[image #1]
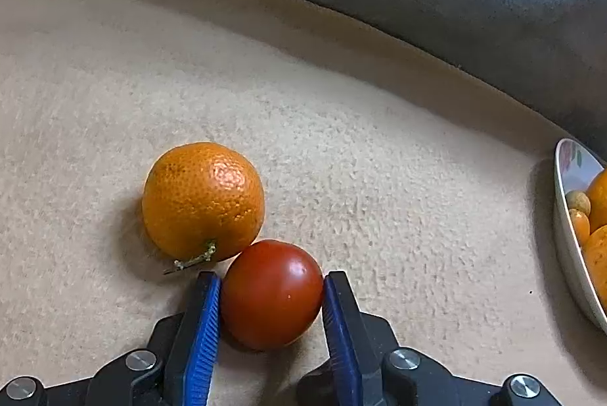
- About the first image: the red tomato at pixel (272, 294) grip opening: 30 mm
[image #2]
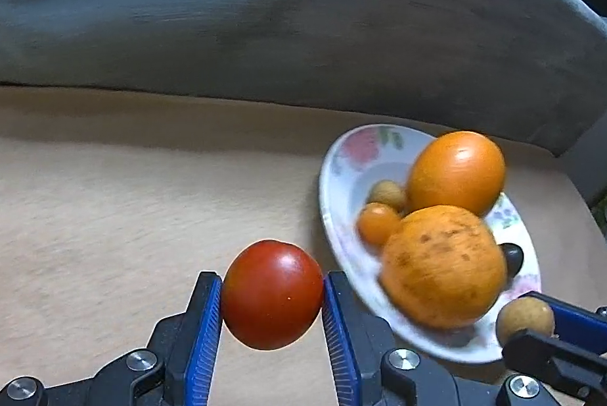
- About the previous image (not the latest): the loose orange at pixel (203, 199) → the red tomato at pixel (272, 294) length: 32 mm
